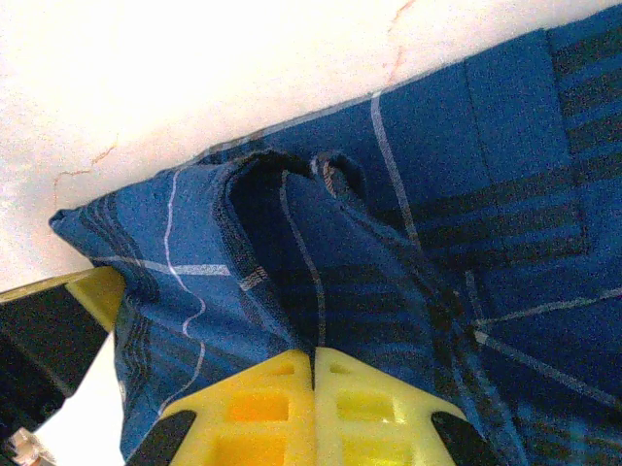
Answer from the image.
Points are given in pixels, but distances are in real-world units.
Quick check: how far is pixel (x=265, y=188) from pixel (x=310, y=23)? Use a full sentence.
The vector from pixel (x=265, y=188) to pixel (x=310, y=23) has a length of 2.2 in.
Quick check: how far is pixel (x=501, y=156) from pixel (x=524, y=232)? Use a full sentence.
The vector from pixel (x=501, y=156) to pixel (x=524, y=232) has a length of 0.9 in.
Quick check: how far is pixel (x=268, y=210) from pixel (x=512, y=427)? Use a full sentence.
The vector from pixel (x=268, y=210) to pixel (x=512, y=427) has a length of 4.1 in.
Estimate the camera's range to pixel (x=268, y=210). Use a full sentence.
Pixel (x=268, y=210) appears at a camera distance of 5.2 in.
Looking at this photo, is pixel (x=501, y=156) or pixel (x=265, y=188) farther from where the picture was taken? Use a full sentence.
Between pixel (x=501, y=156) and pixel (x=265, y=188), the one lying at greater depth is pixel (x=265, y=188).
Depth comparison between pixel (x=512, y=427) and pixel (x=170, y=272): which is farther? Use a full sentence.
Between pixel (x=512, y=427) and pixel (x=170, y=272), the greater distance from the camera belongs to pixel (x=170, y=272).
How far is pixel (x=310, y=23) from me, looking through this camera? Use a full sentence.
Along the camera's viewing axis, pixel (x=310, y=23) is 4.8 in out.
